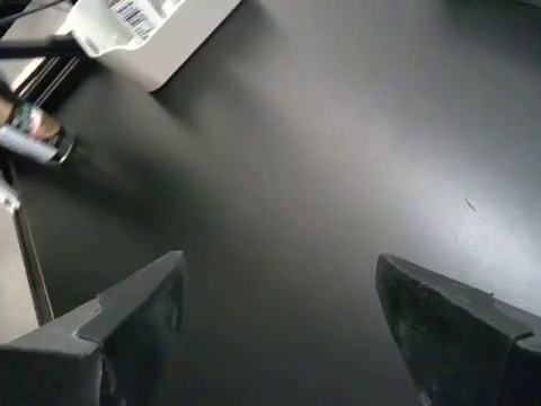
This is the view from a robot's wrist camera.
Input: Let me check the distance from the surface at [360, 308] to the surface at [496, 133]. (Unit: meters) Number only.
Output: 0.153
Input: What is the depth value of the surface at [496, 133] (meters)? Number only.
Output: 0.260
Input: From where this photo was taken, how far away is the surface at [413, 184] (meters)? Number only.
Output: 0.273
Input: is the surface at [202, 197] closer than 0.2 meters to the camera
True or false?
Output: False
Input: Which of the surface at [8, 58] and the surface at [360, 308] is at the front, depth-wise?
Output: surface at [360, 308]
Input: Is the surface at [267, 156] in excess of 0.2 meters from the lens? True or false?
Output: True
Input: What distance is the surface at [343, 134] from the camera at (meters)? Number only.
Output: 0.313
